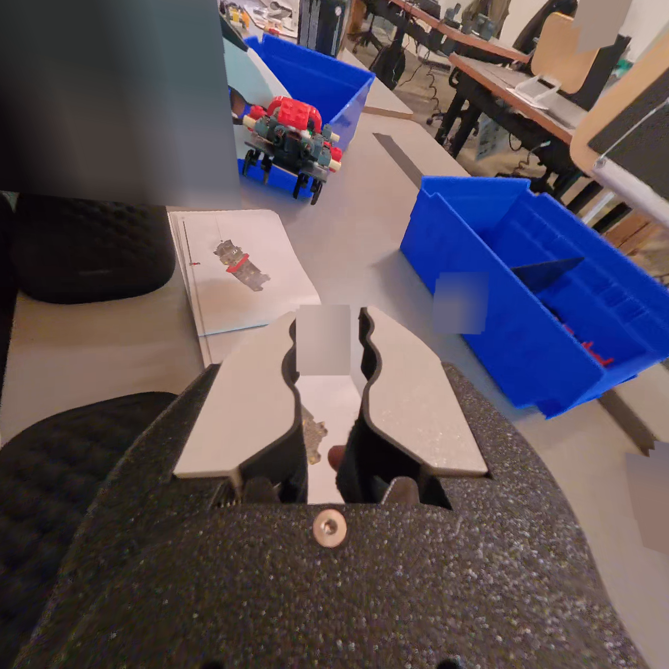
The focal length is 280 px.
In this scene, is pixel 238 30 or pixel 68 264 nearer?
pixel 68 264

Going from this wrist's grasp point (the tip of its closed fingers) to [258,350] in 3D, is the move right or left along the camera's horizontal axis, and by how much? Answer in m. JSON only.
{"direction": "left", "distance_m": 0.026}

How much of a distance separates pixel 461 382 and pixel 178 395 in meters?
0.225

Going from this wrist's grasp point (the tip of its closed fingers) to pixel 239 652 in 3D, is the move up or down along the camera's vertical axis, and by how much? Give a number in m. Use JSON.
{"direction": "down", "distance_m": 0.052}

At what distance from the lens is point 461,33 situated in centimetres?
171.2

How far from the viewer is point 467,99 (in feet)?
5.872

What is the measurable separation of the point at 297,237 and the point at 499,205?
1.052 feet

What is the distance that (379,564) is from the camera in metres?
0.045

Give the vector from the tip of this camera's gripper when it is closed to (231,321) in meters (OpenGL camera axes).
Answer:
(-0.100, 0.003, -0.131)

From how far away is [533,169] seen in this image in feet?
8.091

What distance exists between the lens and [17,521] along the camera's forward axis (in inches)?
6.13

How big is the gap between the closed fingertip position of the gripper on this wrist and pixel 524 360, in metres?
0.237

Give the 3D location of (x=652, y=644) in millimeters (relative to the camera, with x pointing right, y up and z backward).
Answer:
(249, -243, -220)

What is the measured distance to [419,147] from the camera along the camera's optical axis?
2.190 ft

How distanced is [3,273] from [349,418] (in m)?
0.319

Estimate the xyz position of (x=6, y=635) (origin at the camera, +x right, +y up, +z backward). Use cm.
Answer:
(-15.6, -14.3, -13.3)

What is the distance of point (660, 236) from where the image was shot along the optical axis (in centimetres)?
271.5

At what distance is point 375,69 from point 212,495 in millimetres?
3529

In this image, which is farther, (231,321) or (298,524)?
(231,321)

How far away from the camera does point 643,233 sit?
190.0cm

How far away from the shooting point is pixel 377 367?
9.1cm

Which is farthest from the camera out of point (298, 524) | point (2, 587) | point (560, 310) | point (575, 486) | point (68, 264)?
point (560, 310)

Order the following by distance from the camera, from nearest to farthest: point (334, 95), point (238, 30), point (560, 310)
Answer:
point (560, 310) → point (334, 95) → point (238, 30)

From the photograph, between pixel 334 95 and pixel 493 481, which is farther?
pixel 334 95

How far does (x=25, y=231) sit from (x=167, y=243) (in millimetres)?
112

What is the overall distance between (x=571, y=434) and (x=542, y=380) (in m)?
0.107

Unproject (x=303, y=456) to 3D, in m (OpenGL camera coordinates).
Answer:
(-0.024, -0.097, -0.222)
